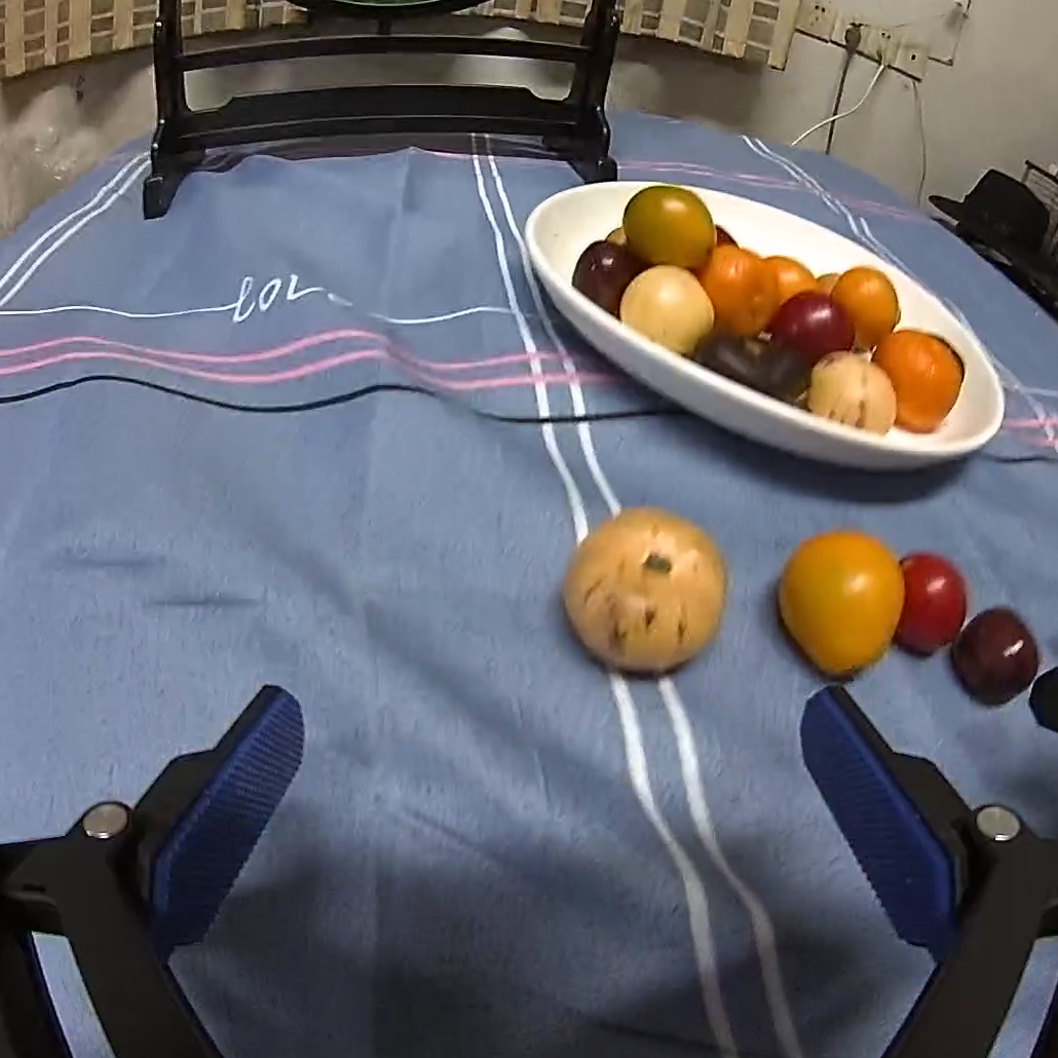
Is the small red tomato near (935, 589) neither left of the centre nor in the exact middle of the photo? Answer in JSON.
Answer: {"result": "yes"}
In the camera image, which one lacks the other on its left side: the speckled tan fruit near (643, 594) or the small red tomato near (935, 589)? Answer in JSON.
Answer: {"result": "the speckled tan fruit"}
